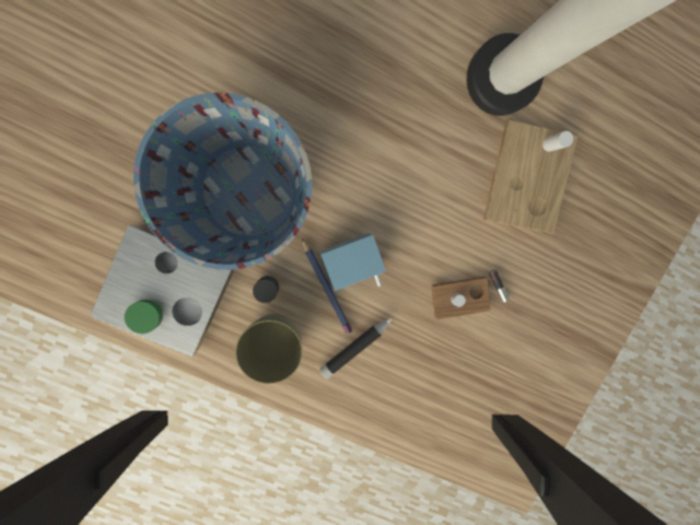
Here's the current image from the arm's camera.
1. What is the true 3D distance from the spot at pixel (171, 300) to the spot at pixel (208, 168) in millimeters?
approximately 160 millimeters
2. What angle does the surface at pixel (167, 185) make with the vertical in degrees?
approximately 9°
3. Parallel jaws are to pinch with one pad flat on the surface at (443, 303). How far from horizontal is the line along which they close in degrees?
approximately 90°
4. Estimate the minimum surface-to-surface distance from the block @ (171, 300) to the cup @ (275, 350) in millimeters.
approximately 45 millimeters
